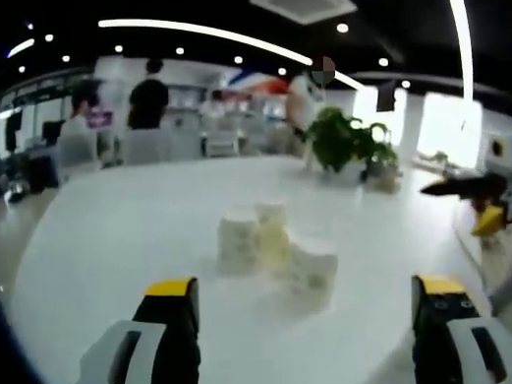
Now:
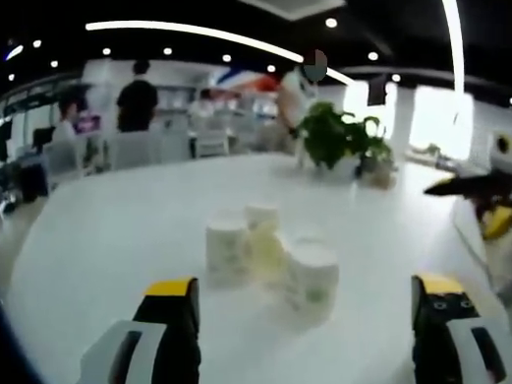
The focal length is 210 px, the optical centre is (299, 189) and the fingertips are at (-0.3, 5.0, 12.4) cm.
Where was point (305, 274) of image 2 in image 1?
[309, 267]
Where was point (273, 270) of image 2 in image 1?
[280, 259]
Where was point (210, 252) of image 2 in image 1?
[224, 242]
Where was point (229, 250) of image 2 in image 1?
[241, 240]
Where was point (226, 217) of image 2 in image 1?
[239, 210]
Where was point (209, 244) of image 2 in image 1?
[223, 234]
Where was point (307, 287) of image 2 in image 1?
[310, 276]
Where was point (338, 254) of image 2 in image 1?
[340, 249]
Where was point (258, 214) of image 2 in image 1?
[268, 209]
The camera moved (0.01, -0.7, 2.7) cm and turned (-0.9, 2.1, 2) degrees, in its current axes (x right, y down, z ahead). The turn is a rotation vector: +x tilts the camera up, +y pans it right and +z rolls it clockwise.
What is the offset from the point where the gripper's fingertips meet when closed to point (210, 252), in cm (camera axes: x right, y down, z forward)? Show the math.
In image 1: (224, 242)
Lens distortion: too large to triangulate
Estimated depth ≈ 23.1 cm
Right of the camera ≈ -10.7 cm
Down from the camera ≈ 7.6 cm
From the fingertips = (right, down, depth) − fingertips = (-10.7, 7.6, 23.1) − (-0.3, 5.0, 12.4) = (-10.4, 2.6, 10.7) cm
Would closing now pinch that exact spot? no
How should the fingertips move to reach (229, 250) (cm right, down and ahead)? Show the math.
In image 1: (241, 240)
Lens distortion: too large to triangulate
Estimated depth ≈ 22.8 cm
Right of the camera ≈ -8.1 cm
Down from the camera ≈ 7.1 cm
From the fingertips = (right, down, depth) − fingertips = (-8.1, 7.1, 22.8) − (-0.3, 5.0, 12.4) = (-7.8, 2.1, 10.4) cm
Would closing now pinch that exact spot? no
